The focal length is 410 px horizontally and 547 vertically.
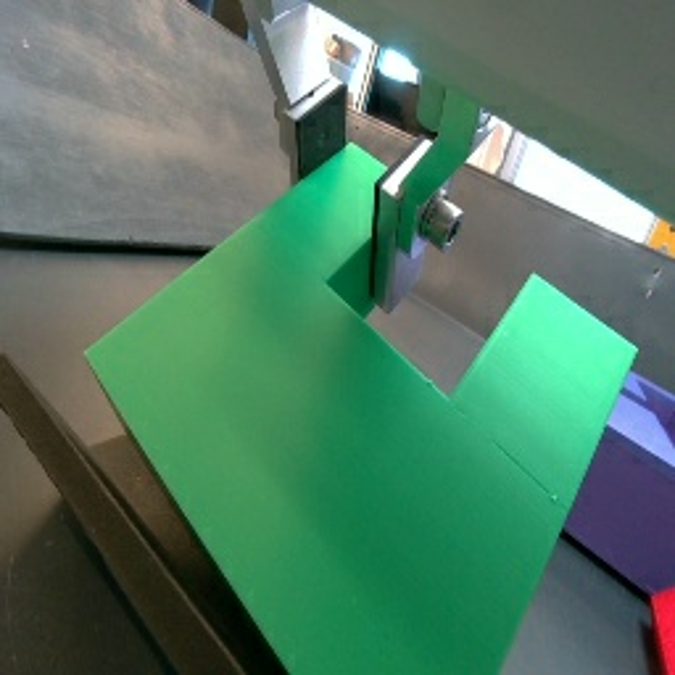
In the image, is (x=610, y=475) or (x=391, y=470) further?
(x=610, y=475)

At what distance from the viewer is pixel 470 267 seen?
53.6 cm

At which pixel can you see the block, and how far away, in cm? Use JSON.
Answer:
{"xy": [367, 396], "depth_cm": 10.0}

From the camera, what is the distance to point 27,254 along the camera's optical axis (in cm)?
23.2

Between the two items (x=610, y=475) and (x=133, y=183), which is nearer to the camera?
(x=610, y=475)

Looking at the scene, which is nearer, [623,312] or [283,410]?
[283,410]

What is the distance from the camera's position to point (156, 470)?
9.2cm

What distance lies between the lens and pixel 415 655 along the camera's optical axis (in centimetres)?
7.6

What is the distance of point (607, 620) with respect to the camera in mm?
183

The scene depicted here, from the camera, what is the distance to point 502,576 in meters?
0.082

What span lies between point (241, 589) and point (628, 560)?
21.5cm

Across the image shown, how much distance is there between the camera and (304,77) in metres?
0.127

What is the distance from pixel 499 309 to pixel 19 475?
504mm

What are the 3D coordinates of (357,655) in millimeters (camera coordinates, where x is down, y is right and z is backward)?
(45, 5, -77)

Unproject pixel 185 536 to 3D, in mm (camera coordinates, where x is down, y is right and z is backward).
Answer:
(45, -43, -122)

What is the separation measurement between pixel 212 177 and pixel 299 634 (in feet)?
1.124

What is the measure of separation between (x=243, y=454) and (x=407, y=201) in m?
0.065

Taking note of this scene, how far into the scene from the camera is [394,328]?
41.0 centimetres
